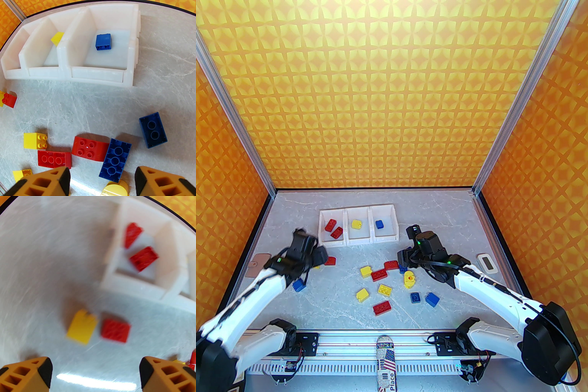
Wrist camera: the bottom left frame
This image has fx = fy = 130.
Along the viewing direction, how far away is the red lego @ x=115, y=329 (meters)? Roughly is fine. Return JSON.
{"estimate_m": 0.19}
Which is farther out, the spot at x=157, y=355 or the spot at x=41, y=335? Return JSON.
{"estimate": "spot at x=157, y=355"}
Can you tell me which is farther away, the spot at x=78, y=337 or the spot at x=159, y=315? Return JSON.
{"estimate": "spot at x=159, y=315"}
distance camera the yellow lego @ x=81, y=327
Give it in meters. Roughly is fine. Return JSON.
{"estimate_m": 0.17}
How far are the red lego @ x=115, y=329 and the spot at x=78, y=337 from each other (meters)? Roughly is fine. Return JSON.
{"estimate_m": 0.06}
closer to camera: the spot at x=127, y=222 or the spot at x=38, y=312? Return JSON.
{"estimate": "spot at x=38, y=312"}
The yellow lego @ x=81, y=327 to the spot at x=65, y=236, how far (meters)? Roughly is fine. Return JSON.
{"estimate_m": 0.17}
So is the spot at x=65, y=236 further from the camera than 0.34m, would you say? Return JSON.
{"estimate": false}
